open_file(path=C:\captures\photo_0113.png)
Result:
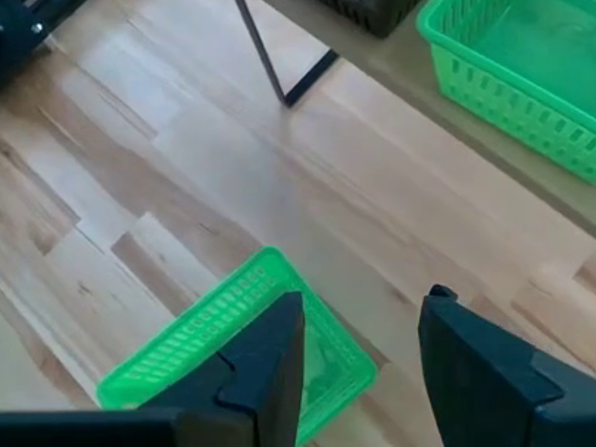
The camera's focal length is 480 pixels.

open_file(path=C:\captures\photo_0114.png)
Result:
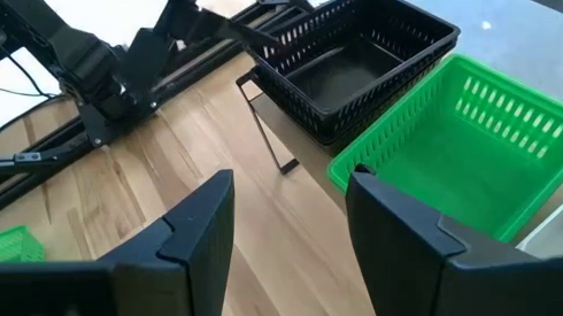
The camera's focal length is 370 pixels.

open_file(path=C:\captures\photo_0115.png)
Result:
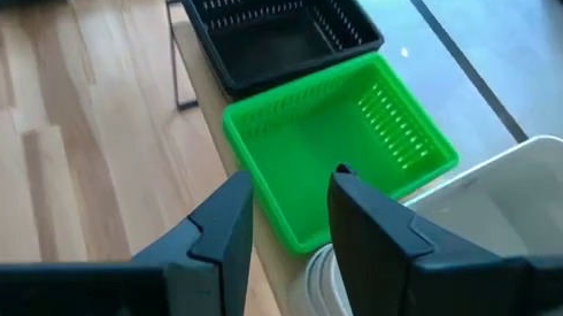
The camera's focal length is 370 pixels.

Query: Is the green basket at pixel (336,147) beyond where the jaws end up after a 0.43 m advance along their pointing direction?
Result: Nope.
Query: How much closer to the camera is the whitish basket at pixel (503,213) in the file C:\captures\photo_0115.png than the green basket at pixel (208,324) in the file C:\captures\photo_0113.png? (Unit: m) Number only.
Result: 0.059
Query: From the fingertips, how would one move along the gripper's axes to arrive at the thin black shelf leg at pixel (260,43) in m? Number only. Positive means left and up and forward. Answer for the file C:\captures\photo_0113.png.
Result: +0.054, +0.061, +0.296
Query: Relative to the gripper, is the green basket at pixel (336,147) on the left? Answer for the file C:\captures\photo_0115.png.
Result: Nope.
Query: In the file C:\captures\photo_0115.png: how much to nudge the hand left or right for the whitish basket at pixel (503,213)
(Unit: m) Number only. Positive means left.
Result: -0.181
